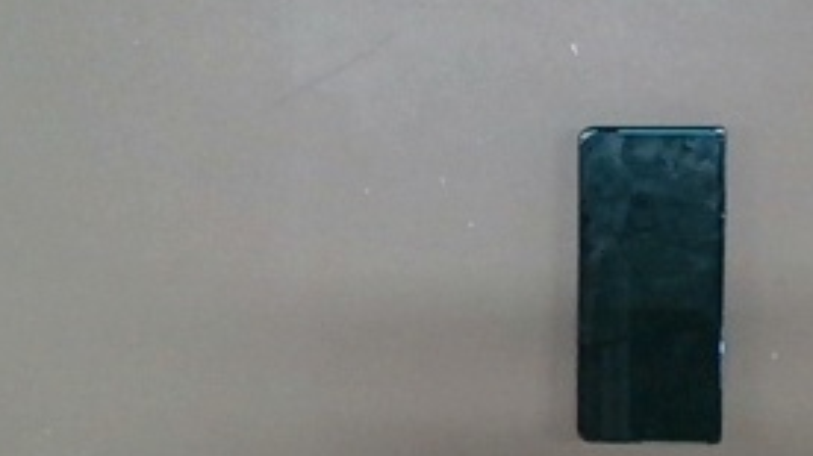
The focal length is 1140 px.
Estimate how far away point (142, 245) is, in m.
0.575
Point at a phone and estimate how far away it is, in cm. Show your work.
Location: (652, 189)
Endpoints: (650, 127), (650, 439)
Span in pixels = 439 − 127 = 312 px
True span ≈ 15.4 cm
Distance from the camera = focal length × true span ÷ span in pixels = 1140 × 15.4 ÷ 312 = 56.3 cm
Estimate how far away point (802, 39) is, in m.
0.554
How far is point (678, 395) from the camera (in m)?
0.561
